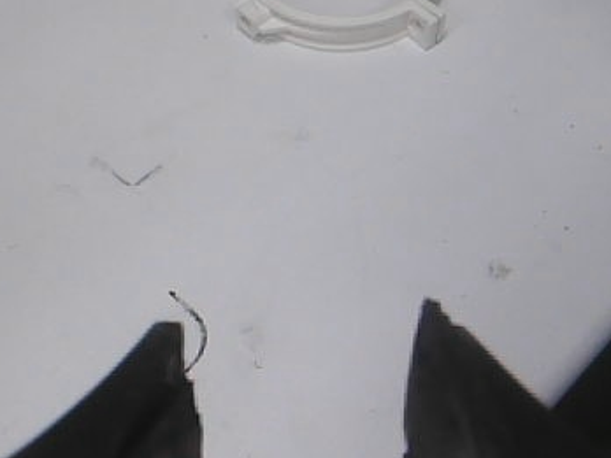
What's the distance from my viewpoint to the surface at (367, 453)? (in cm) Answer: Approx. 35.1 cm.
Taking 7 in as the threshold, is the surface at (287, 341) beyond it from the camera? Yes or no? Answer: Yes.
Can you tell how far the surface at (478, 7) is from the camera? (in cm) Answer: Approx. 48.2 cm.
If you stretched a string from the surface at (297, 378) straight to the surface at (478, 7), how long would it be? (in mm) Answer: Approx. 242 mm.
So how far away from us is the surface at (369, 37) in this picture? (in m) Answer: Approx. 0.460 m.
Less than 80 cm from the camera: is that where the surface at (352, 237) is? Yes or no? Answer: Yes.
